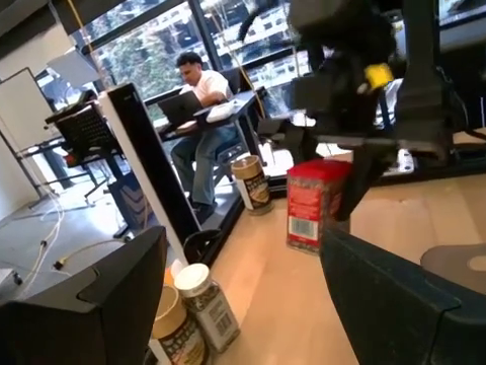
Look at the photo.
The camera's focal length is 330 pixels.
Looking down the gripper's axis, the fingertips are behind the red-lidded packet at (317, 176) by 181 mm.
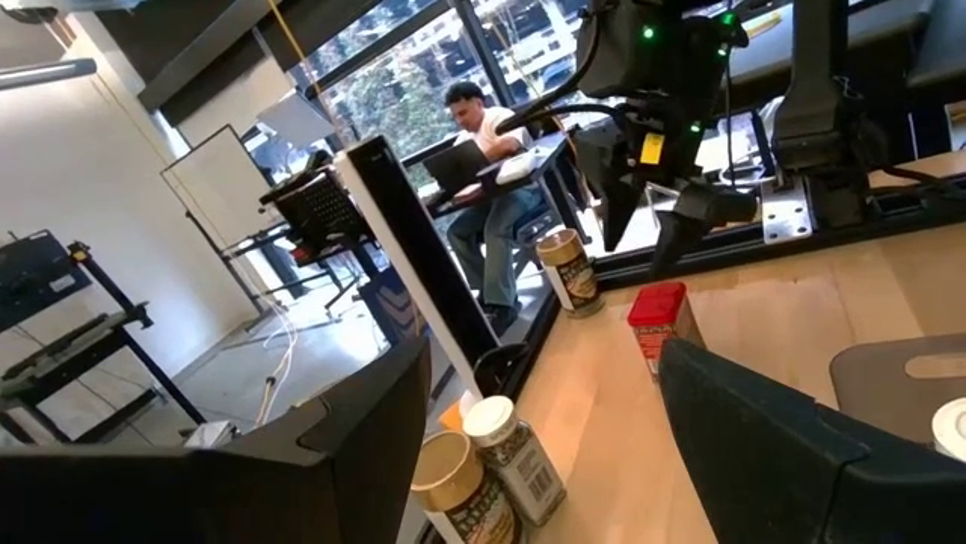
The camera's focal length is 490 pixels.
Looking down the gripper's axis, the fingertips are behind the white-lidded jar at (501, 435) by 220 mm.
